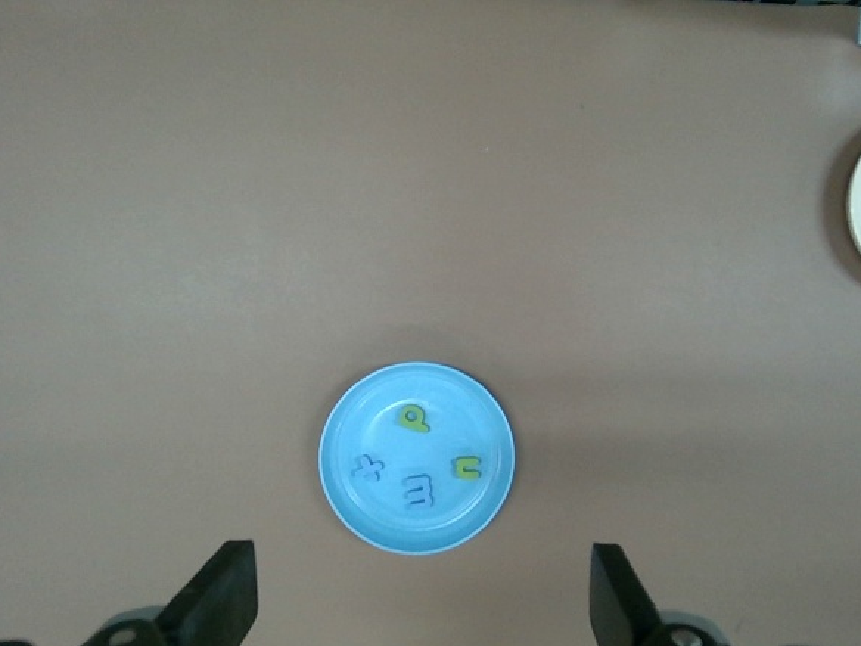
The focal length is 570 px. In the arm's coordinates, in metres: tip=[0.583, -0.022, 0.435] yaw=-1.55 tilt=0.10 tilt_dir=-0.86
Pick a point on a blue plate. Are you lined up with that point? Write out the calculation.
Blue plate: pixel (416, 446)
Spot straight below the gripper: (419, 408)
Error right in the image: about -0.004 m
Error up in the image: about -0.040 m
Image right, in the arm's axes = (cos(yaw), sin(yaw)) = (cos(-1.55), sin(-1.55)) = (0.021, -1.000)
Image up, in the arm's axes = (-sin(yaw), cos(yaw)) = (1.000, 0.021)
Move = error right * image right + error up * image up = -0.004 * (0.021, -1.000) + (-0.040) * (1.000, 0.021) = (-0.040, 0.003) m
New position = tip + move = (0.583, -0.022) + (-0.040, 0.003) = (0.543, -0.019) m
Length of the move = sqrt((-0.040)^2 + 0.003^2) = 0.040 m
Lined up (within 0.02 m)? 0.040 >= 0.02, so no
